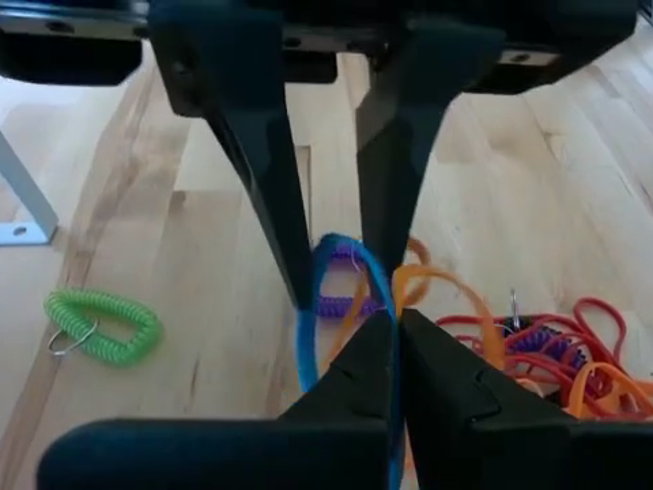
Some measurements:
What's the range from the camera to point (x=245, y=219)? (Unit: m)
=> Roughly 0.271 m
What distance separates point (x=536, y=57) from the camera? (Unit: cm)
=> Roughly 14.1 cm
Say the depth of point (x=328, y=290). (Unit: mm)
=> Roughly 239 mm
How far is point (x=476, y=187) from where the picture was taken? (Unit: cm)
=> Roughly 29.0 cm
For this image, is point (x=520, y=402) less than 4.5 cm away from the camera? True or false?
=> False
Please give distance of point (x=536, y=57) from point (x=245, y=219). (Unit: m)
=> Roughly 0.182 m
